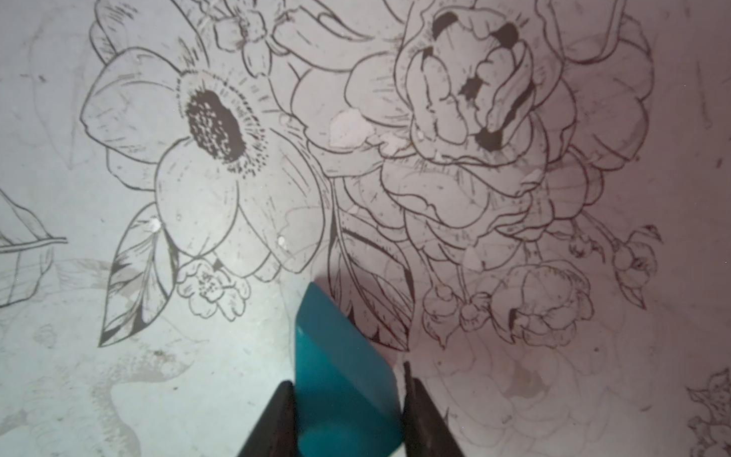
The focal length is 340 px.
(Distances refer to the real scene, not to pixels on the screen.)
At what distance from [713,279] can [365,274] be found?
111mm

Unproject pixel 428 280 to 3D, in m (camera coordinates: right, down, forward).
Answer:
(0.020, 0.016, 0.113)

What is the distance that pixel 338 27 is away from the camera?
0.324 ft

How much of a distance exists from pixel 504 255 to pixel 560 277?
0.064ft

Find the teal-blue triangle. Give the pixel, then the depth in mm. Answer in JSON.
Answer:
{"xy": [333, 346], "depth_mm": 95}

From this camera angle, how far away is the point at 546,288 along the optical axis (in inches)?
4.48

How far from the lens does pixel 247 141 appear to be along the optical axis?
10.5 centimetres

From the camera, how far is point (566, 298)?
114 mm

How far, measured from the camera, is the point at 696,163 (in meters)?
0.108

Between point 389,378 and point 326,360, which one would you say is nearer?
point 326,360

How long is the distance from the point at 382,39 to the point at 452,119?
0.031m

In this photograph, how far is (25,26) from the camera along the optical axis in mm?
98

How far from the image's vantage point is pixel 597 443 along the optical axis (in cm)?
12.4

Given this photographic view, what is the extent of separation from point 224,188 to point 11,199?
0.073 metres

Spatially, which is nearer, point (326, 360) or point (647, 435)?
point (326, 360)

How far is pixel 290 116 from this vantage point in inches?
4.07

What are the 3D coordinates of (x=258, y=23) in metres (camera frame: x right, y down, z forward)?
(-0.033, -0.059, 0.099)
